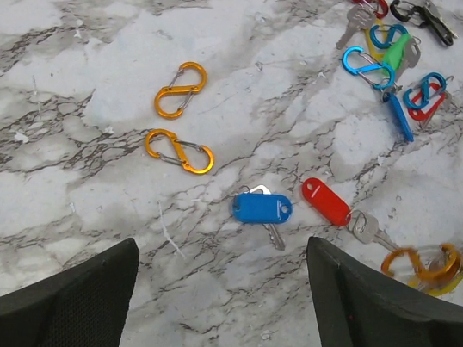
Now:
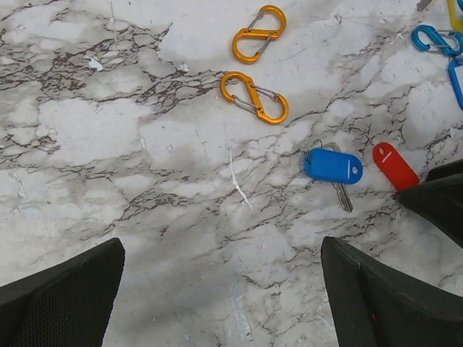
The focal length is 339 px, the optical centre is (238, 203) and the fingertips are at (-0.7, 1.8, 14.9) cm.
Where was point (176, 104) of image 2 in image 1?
[103, 166]
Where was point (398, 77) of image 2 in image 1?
[323, 114]
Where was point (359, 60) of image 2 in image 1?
[282, 103]
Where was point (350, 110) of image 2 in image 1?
[277, 151]
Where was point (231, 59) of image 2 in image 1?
[155, 117]
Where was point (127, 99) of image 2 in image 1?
[55, 167]
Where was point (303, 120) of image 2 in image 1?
[230, 167]
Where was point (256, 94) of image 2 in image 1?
[181, 148]
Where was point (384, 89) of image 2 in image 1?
[309, 127]
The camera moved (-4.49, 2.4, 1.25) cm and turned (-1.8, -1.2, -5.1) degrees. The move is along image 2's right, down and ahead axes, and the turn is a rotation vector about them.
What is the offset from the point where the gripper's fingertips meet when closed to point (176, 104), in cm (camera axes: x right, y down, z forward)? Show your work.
Same point in image 1: (103, 166)
Lens distortion: small
Without the rotation = (103, 166) rotated by (1.8, 1.2, 5.1) degrees = (115, 144)
Parallax in x = 115 − 176 = -61 px
Pixels from centre = 115 − 238 = -123 px
Depth = (focal length × move right − pixels from centre × move ahead) ÷ parallax = (339 × (-4.49) − (-123) × 1.25) ÷ (-61) = (-1522.11 − (-153.75)) ÷ (-61) = -1368.36 ÷ (-61) = 22.4 cm
Right of the camera = (x − centre x) × depth ÷ focal length = (176 − 238) × 22.4 ÷ 339 = -4.1 cm
Down from the camera = (y − centre y) × depth ÷ focal length = (104 − 203) × 22.4 ÷ 339 = -6.5 cm
Offset = (right, down, depth) − fingertips = (-4.1, -6.5, 22.4) − (-0.7, 1.8, 14.9) = (-3.4, -8.3, 7.5) cm
Is that point where the fingertips would close? no
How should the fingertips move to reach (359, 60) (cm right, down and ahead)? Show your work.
Same point in image 1: (282, 103)
Lens distortion: small
Without the rotation = (282, 103) rotated by (1.8, 1.2, 5.1) degrees = (299, 96)
Parallax in x = 299 − 359 = -60 px
Pixels from centre = 299 − 238 = 61 px
Depth = (focal length × move right − pixels from centre × move ahead) ÷ parallax = (339 × (-4.49) − 61 × 1.25) ÷ (-60) = (-1522.11 − 76.25) ÷ (-60) = -1598.36 ÷ (-60) = 26.6 cm
Right of the camera ≈ 9.6 cm
Down from the camera ≈ -11.4 cm
Offset = (right, down, depth) − fingertips = (9.6, -11.4, 26.6) − (-0.7, 1.8, 14.9) = (10.3, -13.2, 11.7) cm
Is that point where the fingertips would close? no
